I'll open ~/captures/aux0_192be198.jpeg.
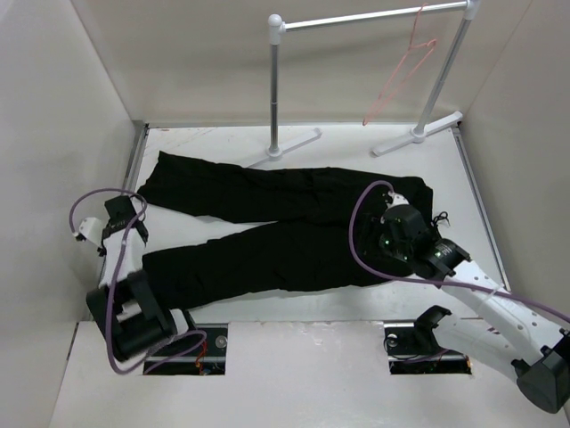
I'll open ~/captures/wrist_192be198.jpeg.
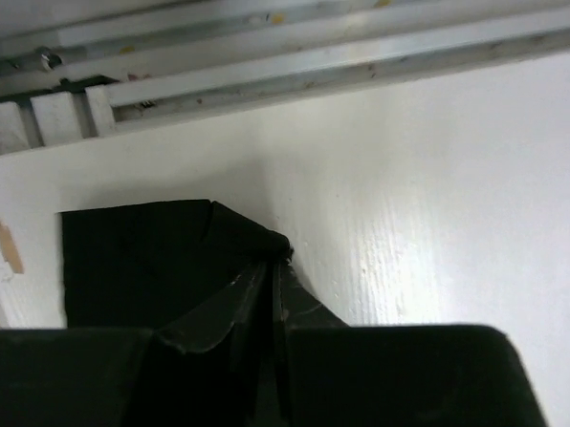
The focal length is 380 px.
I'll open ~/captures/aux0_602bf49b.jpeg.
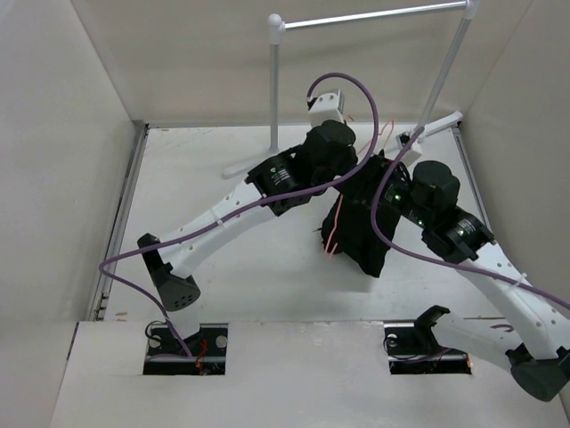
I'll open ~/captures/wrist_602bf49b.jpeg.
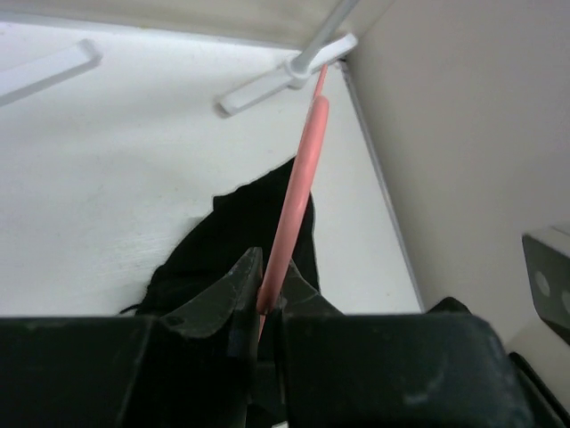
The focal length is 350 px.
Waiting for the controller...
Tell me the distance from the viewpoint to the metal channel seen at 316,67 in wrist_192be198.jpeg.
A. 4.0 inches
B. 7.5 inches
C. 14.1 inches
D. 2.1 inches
B.

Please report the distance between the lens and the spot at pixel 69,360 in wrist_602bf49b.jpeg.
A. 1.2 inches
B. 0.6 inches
A.

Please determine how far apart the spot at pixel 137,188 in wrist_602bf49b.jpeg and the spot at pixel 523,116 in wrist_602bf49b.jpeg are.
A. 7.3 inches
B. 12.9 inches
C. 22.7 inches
C.

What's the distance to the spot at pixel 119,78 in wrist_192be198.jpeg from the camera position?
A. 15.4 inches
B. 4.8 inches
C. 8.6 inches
C.

